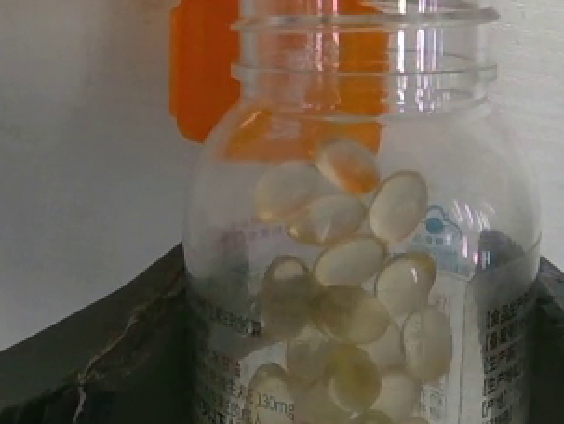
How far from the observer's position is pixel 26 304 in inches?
7.20

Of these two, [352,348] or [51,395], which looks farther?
[352,348]

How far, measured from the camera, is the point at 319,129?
95 millimetres

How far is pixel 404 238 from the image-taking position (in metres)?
0.092

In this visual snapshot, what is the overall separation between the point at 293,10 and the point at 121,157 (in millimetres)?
79

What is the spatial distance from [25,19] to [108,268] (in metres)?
0.060

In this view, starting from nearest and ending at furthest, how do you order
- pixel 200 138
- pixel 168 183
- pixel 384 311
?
pixel 384 311
pixel 200 138
pixel 168 183

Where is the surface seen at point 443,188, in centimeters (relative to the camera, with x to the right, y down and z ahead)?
(2.1, -0.3, 9.2)

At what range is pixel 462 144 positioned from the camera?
95 mm

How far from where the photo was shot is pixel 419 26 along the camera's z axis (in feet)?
0.307

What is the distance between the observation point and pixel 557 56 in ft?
0.513

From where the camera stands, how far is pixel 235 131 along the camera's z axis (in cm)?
10.3

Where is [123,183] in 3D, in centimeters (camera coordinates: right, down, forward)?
(-3.5, -0.7, 16.8)

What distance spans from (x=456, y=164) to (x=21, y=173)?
0.108 metres

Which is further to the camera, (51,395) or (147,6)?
(147,6)

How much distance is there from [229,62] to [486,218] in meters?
0.060

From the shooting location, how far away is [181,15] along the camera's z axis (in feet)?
0.424

